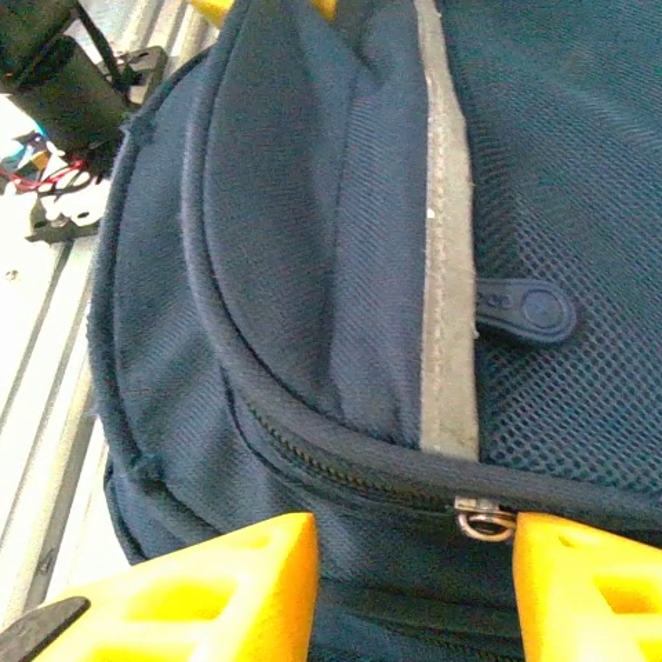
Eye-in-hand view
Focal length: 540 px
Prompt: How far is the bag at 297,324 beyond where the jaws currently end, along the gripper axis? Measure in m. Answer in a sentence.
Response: Depth-wise, along the approach, the bag at 297,324 lies in front of the fingers by 0.023 m.

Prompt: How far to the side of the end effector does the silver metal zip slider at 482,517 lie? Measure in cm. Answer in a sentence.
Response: The horizontal offset in the image from the tool tip to the silver metal zip slider at 482,517 is 1.1 cm to the right.

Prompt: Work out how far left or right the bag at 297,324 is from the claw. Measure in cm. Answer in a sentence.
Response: The arm's lateral step to align the jaws with the bag at 297,324 is 2.2 cm to the left.

